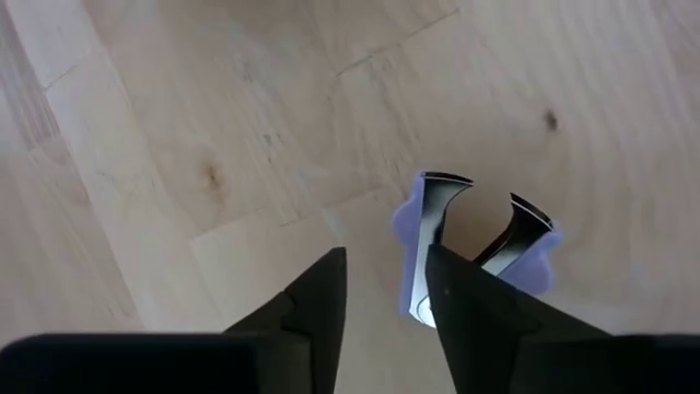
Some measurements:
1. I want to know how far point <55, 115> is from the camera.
176 mm
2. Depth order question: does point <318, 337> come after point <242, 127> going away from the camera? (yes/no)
no
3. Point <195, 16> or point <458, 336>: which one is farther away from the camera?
point <195, 16>
